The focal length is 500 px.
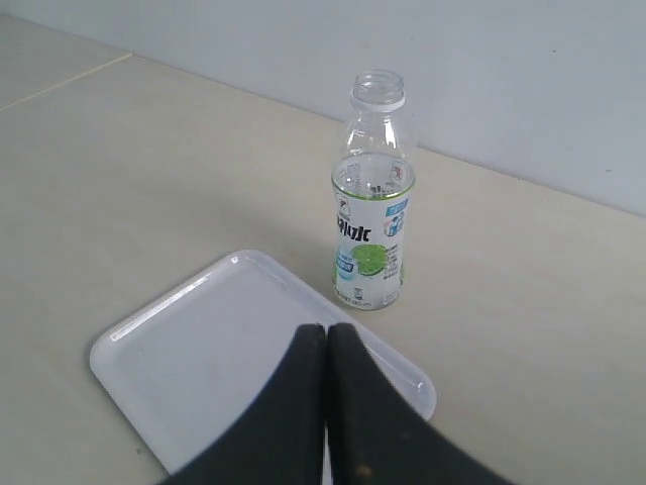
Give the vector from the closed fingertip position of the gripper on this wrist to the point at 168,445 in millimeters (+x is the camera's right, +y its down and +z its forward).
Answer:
(-121, 139, 270)

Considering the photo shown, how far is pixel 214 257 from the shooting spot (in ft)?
1.797

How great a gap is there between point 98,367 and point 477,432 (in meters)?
0.325

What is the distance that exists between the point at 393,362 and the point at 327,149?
36.0 cm

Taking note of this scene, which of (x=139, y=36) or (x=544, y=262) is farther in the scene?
(x=139, y=36)

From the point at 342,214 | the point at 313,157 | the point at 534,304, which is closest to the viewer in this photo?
the point at 342,214

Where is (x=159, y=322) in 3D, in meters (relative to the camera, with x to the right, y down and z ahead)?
(-0.155, 0.096, 0.478)

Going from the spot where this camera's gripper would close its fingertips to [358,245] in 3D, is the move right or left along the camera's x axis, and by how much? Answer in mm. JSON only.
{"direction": "right", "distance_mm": 32}

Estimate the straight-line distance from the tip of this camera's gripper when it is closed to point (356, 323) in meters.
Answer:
0.360

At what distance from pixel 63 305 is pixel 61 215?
151 millimetres

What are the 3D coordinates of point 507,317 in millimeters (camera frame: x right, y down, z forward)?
(180, 92, 485)

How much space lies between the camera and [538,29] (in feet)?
1.829

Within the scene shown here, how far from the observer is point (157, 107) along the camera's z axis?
810mm

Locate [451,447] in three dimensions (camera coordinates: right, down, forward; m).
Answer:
(0.018, 0.032, 0.070)

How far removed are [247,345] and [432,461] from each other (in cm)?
41.0

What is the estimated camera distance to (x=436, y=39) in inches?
24.93

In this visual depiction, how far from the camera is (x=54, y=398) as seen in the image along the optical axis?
422 mm

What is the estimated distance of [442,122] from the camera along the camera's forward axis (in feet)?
2.284

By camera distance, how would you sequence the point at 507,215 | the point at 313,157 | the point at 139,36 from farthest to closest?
1. the point at 139,36
2. the point at 313,157
3. the point at 507,215

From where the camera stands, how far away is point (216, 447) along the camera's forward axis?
7.0 centimetres

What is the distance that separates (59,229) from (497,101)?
55.4 centimetres

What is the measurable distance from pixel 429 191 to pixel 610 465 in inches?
13.79

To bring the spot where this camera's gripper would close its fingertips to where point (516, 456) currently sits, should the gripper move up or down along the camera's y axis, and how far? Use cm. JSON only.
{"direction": "down", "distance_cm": 14.5}

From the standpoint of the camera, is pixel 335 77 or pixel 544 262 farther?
pixel 335 77

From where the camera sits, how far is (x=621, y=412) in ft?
1.352

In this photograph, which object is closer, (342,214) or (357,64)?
(342,214)

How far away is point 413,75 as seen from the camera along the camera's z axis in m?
0.682
